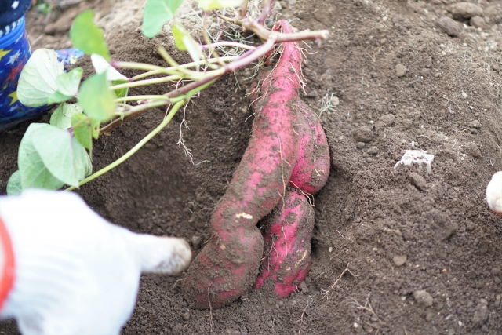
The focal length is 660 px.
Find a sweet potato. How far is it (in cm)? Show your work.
Pixel: (250, 193)
Edges: (210, 306), (288, 23)
Size in pixels = √((288 - 210)² + (306 - 23)²) = 294 px
Physical size ≈ 24.2 cm
Depth = focal length · physical size / size in pixels = 660 · 24.2 / 294 = 54.3 cm
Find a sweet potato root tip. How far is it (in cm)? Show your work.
Pixel: (287, 245)
Edges: (278, 296), (296, 191)
Size in pixels = √((296 - 278)² + (296 - 191)²) = 107 px
Physical size ≈ 9.1 cm
Depth = focal length · physical size / size in pixels = 660 · 9.1 / 107 = 56.1 cm
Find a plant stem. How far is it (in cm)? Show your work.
Pixel: (135, 148)
Edges: (66, 189), (183, 103)
Size in pixels = √((183 - 66)² + (189 - 103)²) = 145 px
Physical size ≈ 11.3 cm
Depth = focal length · physical size / size in pixels = 660 · 11.3 / 145 = 51.4 cm
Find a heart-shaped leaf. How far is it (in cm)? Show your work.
Pixel: (39, 78)
Edges: (27, 105), (51, 50)
Size in pixels = √((51 - 27)² + (105 - 50)²) = 60 px
Physical size ≈ 4.7 cm
Depth = focal length · physical size / size in pixels = 660 · 4.7 / 60 = 51.7 cm
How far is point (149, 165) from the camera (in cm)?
61.3
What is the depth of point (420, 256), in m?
0.525
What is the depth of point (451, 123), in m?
0.591
